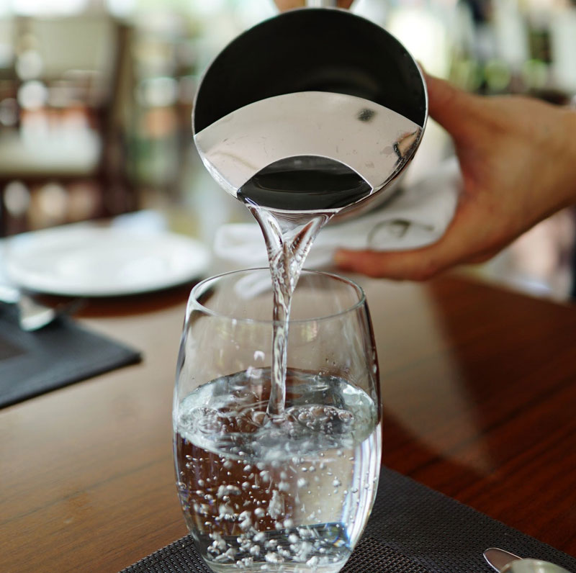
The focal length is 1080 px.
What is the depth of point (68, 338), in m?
0.618
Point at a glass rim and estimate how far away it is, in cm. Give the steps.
Pixel: (271, 321)
Edge pixels: (188, 299), (365, 296)
Size in the image = √((365 − 188)² + (299 − 296)²) = 177 px
Actual size ≈ 6.8 cm
Distance = focal length × actual size ÷ size in the image = 1080 × 6.8 ÷ 177 = 41.5 cm
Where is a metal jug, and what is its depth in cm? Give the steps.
Pixel: (311, 109)
Edge pixels: (192, 115), (425, 102)
Size in the image = √((425 − 192)² + (115 − 102)²) = 233 px
Actual size ≈ 10.2 cm
Distance = focal length × actual size ÷ size in the image = 1080 × 10.2 ÷ 233 = 47.3 cm
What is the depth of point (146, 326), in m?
0.652
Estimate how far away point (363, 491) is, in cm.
40.8
